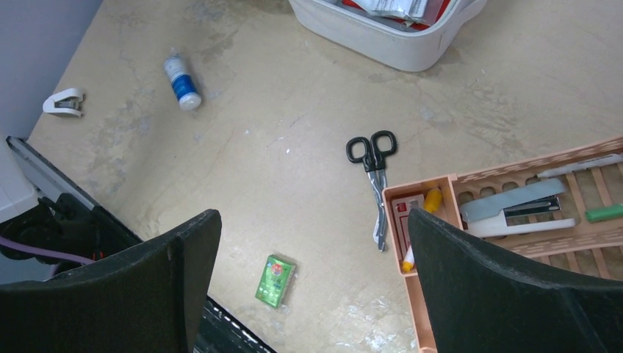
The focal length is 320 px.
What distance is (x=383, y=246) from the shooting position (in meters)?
0.384

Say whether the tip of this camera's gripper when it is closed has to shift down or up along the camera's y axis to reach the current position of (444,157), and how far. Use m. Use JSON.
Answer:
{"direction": "up", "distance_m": 0.045}

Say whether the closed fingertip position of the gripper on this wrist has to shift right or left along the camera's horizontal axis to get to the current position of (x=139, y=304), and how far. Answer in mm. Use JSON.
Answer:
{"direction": "left", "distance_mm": 44}

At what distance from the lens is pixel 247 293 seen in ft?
1.410

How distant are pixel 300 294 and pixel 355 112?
0.806 feet

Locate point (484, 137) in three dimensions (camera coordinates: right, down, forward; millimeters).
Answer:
(195, -52, 371)

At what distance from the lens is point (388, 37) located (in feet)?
1.151

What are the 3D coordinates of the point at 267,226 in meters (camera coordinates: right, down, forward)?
(-0.068, 0.060, 0.434)

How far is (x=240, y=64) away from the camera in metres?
0.480

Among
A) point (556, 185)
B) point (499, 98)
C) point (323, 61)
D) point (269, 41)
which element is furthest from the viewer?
point (269, 41)

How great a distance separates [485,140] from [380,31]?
0.568 ft

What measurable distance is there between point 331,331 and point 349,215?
0.144 metres

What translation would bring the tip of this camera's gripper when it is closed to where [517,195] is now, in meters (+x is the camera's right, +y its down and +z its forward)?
(0.207, -0.001, 0.175)

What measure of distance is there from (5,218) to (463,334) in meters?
0.485

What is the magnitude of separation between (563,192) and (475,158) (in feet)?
0.305

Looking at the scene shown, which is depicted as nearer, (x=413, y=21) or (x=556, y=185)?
(x=556, y=185)

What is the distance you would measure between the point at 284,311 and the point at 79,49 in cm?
60.4

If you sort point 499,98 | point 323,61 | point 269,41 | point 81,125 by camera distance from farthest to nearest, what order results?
point 81,125
point 269,41
point 323,61
point 499,98

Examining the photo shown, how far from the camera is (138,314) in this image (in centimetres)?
8.1

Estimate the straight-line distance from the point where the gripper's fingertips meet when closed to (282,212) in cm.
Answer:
28.6

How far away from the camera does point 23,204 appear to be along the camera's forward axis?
37.8cm

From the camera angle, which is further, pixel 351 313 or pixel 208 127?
pixel 208 127

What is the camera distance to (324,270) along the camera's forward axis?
405 millimetres

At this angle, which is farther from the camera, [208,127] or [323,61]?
[208,127]

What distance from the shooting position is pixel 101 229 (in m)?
0.501

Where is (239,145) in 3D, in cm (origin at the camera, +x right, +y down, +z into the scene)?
(-11.3, -5.2, 46.3)

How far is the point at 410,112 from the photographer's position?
400 mm
